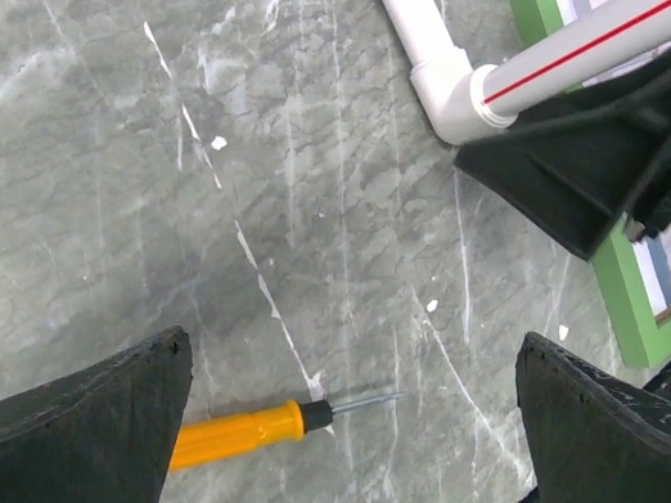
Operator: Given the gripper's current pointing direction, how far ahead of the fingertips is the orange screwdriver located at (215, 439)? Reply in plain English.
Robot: The remaining forward travel before the fingers are even with the orange screwdriver located at (215, 439) is 1.2 centimeters.
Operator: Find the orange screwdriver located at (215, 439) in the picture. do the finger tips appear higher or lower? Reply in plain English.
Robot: In the picture, the finger tips appear higher than the orange screwdriver located at (215, 439).
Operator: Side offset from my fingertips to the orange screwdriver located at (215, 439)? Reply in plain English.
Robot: Measured left/right from the fingertips, the orange screwdriver located at (215, 439) sits 6.1 centimeters left.
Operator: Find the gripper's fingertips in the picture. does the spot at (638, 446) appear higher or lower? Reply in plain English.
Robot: The spot at (638, 446) is lower in the picture.
